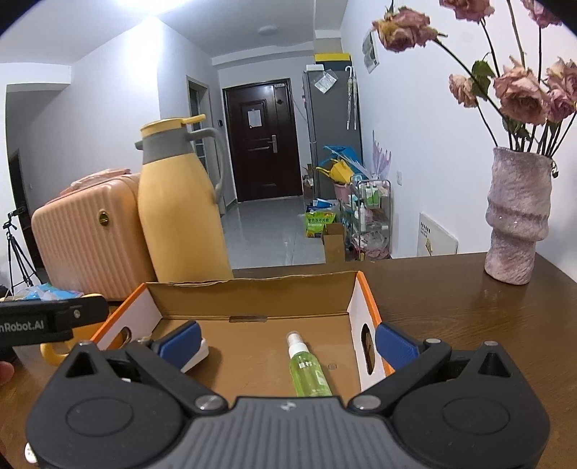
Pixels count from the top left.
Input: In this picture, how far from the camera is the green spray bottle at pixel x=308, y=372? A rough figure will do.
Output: ~25 centimetres
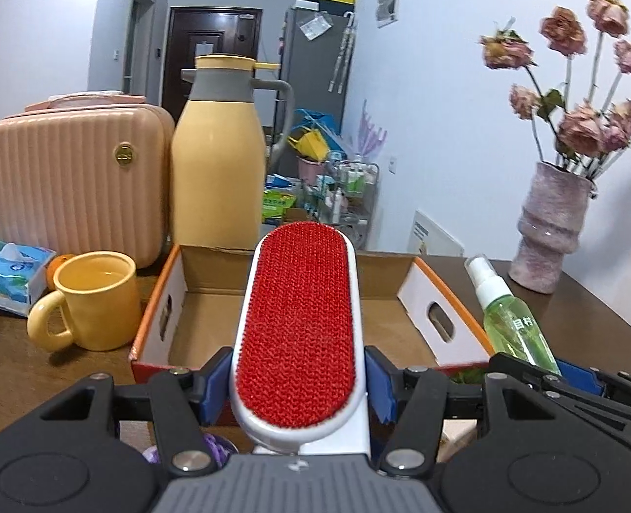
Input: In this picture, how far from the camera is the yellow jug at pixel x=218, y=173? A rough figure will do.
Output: ~46 centimetres
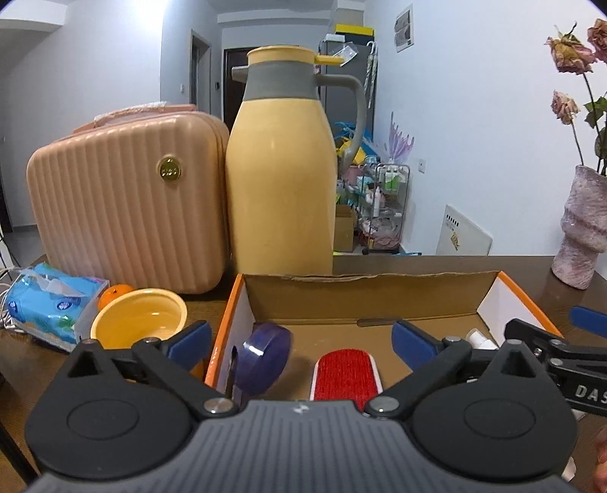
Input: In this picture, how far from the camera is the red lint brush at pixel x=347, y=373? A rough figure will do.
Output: ~21 centimetres
